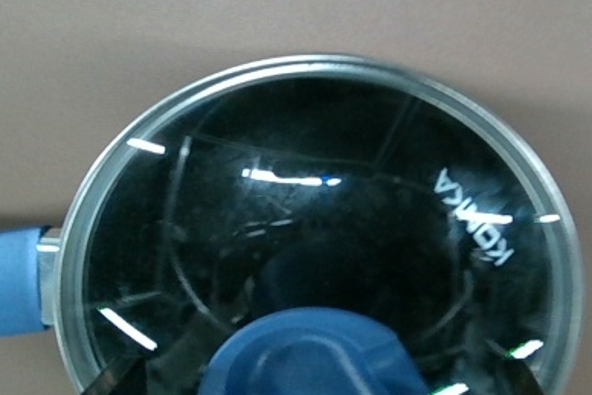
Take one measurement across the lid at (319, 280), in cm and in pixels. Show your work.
Real size: about 17.9 cm
Edges: (60, 280), (579, 280)
Size in the image = 579 - 60 = 519 px
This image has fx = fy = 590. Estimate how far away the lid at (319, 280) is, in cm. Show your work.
Distance from the camera = focal length * real size / size in the image = 590 * 17.9 / 519 = 20.3 cm
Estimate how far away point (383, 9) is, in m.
0.258
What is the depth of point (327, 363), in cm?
14.7
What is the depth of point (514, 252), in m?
0.209
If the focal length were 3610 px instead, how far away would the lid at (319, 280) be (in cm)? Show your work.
Distance from the camera = focal length * real size / size in the image = 3610 * 17.9 / 519 = 124.5 cm
